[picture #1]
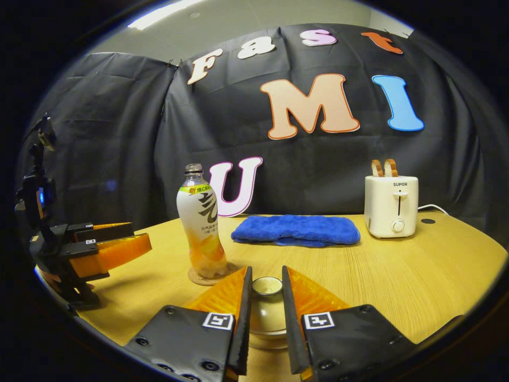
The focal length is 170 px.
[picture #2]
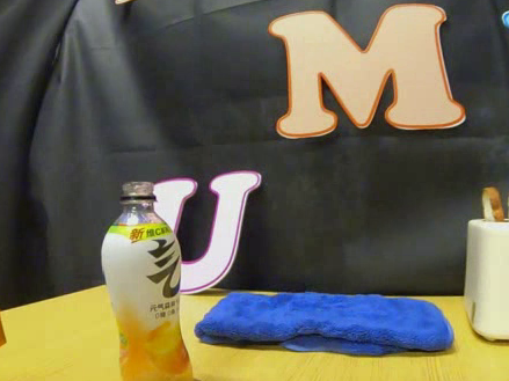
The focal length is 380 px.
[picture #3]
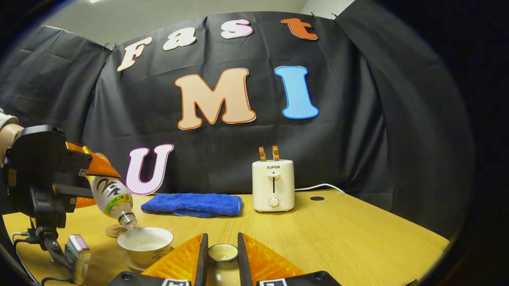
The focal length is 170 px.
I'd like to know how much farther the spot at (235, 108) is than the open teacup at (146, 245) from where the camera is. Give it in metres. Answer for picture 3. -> Around 0.606 m deeper.
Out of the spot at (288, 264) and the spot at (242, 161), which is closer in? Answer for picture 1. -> The spot at (288, 264) is nearer the lens.
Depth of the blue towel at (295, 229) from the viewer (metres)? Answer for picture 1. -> Approximately 0.416 m.
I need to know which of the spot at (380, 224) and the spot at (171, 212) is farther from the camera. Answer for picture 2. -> I think the spot at (171, 212).
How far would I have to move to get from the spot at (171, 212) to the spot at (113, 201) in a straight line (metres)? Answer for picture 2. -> Roughly 0.197 m in a straight line.
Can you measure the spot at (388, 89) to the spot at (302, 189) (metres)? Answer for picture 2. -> ~0.300 m
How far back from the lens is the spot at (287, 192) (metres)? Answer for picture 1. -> 0.737 m or so.
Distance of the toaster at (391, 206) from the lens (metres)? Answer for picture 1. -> 0.321 m.
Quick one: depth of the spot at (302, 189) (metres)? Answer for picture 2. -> Its depth is about 0.780 m.
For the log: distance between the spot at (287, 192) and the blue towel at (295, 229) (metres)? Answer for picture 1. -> It comes to 0.340 m.
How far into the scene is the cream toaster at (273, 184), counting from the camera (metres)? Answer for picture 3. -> About 0.494 m.
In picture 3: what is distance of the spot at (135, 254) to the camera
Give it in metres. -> I'd say 0.136 m.
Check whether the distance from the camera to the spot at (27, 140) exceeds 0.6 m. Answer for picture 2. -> yes
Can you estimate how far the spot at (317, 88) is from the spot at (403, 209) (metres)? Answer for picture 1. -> ~0.615 m
